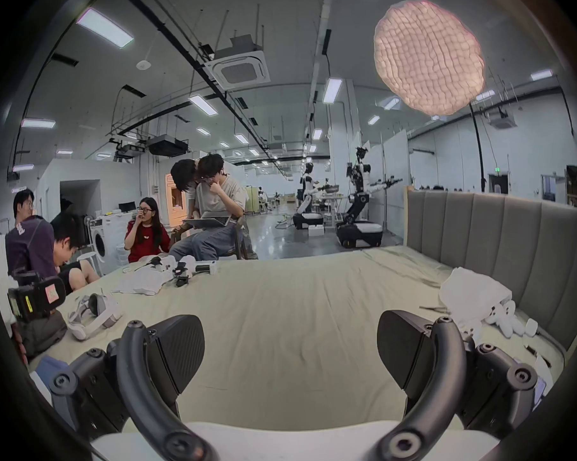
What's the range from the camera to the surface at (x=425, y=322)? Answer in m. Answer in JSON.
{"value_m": 0.063}

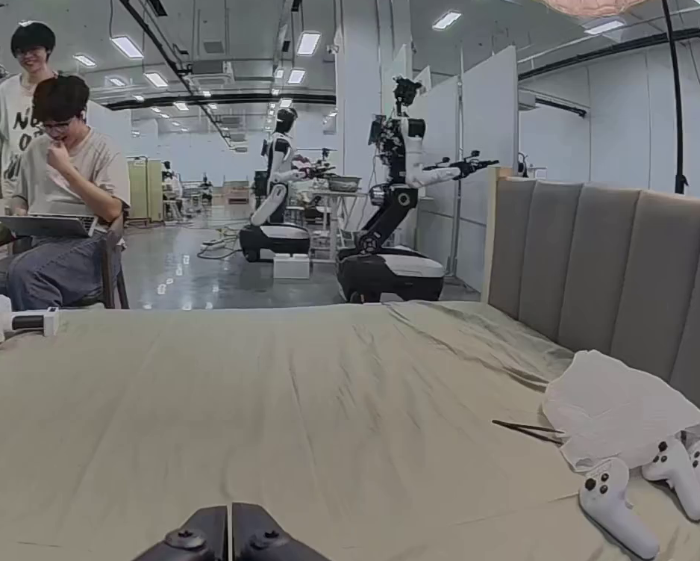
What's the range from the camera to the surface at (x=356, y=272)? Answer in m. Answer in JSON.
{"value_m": 2.733}

